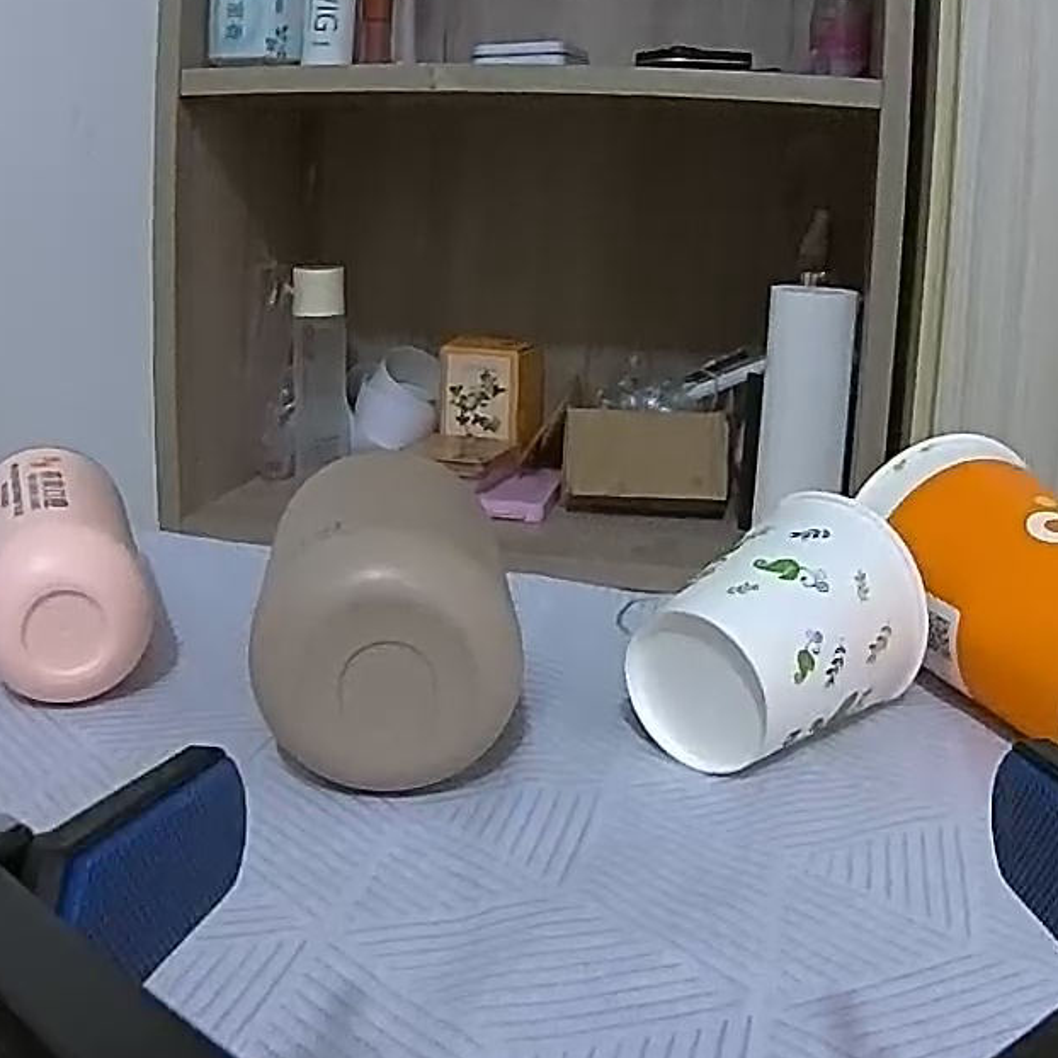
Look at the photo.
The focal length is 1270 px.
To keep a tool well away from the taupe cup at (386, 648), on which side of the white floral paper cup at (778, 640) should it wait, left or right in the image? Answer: right
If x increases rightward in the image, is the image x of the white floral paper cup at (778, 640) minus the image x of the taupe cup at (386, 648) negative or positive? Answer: positive
